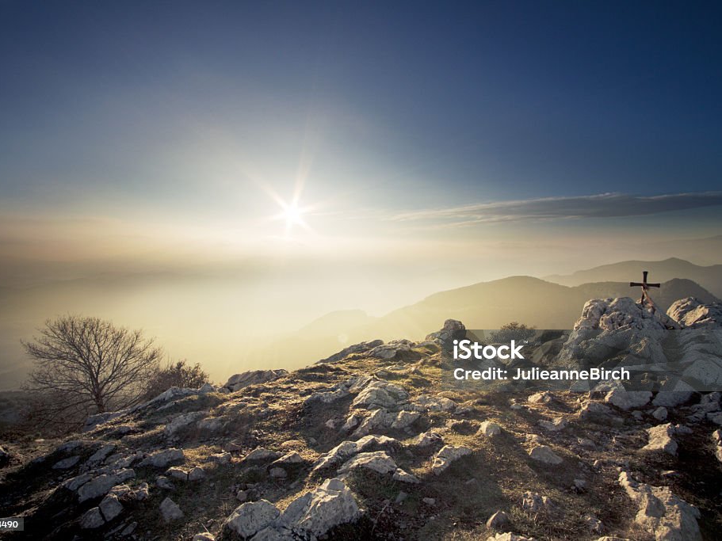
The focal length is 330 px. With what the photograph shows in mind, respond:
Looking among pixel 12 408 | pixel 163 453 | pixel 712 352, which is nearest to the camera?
pixel 163 453

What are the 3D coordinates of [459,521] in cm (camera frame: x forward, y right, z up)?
(1001, 303, -778)

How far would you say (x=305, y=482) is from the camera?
12736mm

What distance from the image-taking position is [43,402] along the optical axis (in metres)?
30.0

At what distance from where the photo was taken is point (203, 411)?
2111cm

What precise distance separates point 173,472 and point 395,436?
9.78 metres

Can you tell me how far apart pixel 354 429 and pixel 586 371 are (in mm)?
16384

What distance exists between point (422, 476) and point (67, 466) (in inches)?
662

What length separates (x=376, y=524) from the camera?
9.60 meters

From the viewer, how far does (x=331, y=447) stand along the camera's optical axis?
1575cm

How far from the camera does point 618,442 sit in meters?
14.4

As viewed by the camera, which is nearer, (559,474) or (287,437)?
(559,474)

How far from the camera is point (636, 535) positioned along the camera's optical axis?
30.1 feet

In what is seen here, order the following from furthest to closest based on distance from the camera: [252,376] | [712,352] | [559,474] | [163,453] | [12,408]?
[12,408]
[252,376]
[712,352]
[163,453]
[559,474]

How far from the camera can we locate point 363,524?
950cm

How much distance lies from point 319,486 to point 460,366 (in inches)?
804

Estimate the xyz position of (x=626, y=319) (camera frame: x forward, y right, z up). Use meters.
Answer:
(25.10, 20.49, -3.91)

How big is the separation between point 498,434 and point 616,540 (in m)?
6.88

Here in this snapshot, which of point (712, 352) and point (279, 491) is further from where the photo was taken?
point (712, 352)

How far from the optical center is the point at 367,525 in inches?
375

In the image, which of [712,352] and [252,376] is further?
[252,376]

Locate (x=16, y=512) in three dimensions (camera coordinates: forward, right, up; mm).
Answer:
(12419, -13082, -9236)

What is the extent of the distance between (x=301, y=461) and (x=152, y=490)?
572 cm
